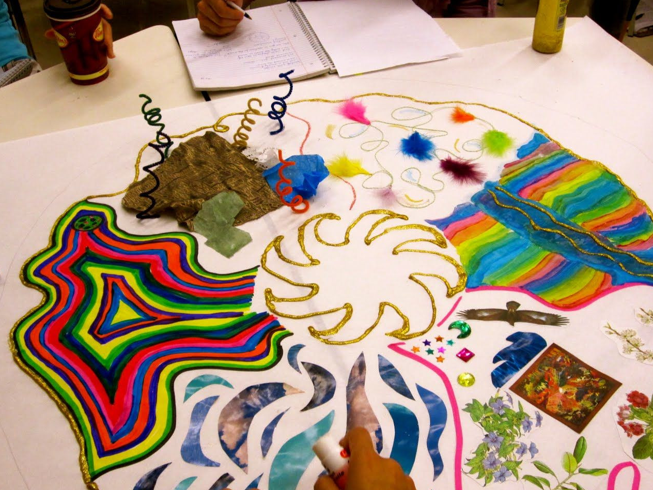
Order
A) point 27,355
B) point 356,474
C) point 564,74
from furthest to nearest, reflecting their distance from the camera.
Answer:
point 564,74 > point 27,355 > point 356,474

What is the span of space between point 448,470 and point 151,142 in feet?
2.47

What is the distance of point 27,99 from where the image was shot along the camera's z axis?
49.0 inches

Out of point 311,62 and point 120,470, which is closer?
point 120,470

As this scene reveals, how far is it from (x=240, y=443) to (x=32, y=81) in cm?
92

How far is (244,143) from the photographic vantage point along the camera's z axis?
1133mm

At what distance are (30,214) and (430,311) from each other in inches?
25.5

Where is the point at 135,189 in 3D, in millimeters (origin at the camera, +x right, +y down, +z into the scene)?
(-315, -91, 1063)

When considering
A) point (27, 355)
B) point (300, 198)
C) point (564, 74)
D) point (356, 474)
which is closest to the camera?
point (356, 474)

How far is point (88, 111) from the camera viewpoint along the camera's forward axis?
122 cm

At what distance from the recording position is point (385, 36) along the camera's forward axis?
4.47ft

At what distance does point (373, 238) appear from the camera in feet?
3.19

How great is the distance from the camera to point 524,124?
1158mm

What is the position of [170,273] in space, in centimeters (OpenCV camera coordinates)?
(-23, 4, 94)

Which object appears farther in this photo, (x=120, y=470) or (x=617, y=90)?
(x=617, y=90)

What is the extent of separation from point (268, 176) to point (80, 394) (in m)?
0.47

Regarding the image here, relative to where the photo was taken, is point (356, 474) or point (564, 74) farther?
point (564, 74)

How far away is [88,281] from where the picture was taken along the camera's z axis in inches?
36.5

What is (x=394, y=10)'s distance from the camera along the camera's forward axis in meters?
1.43

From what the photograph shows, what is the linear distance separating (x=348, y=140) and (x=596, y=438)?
2.10ft

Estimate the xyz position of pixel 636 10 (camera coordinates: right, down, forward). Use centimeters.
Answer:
(118, -90, 244)

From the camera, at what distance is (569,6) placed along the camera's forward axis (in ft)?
9.16

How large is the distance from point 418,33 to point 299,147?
0.44 meters
